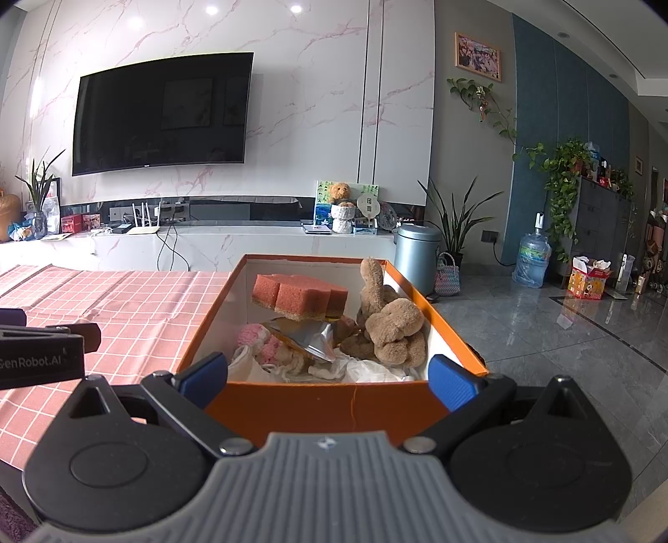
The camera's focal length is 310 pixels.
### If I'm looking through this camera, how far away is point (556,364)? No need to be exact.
roughly 1.09m

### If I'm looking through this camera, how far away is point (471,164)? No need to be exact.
roughly 1.96m

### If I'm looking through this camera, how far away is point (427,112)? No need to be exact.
roughly 1.79m

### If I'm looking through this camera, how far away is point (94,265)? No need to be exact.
roughly 1.49m

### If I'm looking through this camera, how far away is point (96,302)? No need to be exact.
roughly 0.48m

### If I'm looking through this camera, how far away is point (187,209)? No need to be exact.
roughly 1.75m

